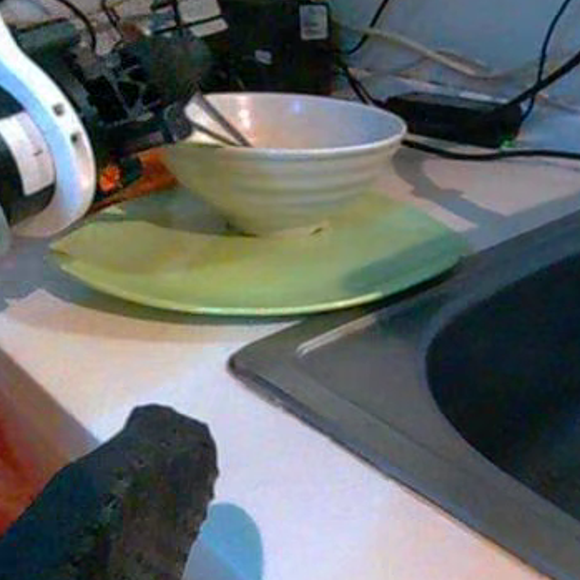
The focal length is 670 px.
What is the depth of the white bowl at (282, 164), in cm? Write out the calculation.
True span ≈ 12.3 cm
Edge pixels: (168, 164), (386, 164)
Span in the image = 386 - 168 = 218 px
Distance = focal length * true span / span in the image = 670 * 12.3 / 218 = 37.8 cm
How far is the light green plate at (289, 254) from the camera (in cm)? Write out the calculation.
True span ≈ 22.4 cm
Edge pixels: (53, 246), (457, 260)
Span in the image = sqrt((457 - 53)^2 + (260 - 246)^2) = 404 px
Distance = focal length * true span / span in the image = 670 * 22.4 / 404 = 37.1 cm
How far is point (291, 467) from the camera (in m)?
0.243
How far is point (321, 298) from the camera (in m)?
0.341
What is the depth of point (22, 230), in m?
0.256
